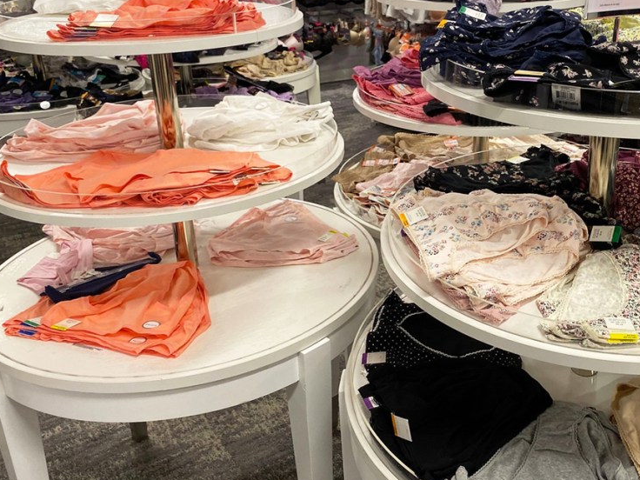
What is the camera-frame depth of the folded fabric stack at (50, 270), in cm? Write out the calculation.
Edge pixels: (24, 287), (91, 240)
True size across the view ~ 21.6 cm
Size in the image = sqrt((91 - 24)**2 + (287 - 240)**2) = 82 px
Focal length ~ 690 px
Depth = focal length * true size / size in the image = 690 * 21.6 / 82 = 181.8 cm
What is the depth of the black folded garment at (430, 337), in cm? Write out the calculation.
Edge pixels: (362, 358), (520, 357)
True size across the view ~ 36.4 cm
Size in the image = sqrt((520 - 362)**2 + (358 - 357)**2) = 158 px
Depth = focal length * true size / size in the image = 690 * 36.4 / 158 = 159.0 cm
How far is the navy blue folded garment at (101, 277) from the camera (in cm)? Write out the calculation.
Edge pixels: (41, 295), (160, 256)
True size across the view ~ 31.9 cm
Size in the image = sqrt((160 - 41)**2 + (295 - 256)**2) = 125 px
Depth = focal length * true size / size in the image = 690 * 31.9 / 125 = 176.1 cm
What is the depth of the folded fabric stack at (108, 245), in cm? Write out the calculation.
Edge pixels: (44, 232), (173, 230)
True size across the view ~ 38.2 cm
Size in the image = sqrt((173 - 44)**2 + (232 - 230)**2) = 129 px
Depth = focal length * true size / size in the image = 690 * 38.2 / 129 = 204.3 cm
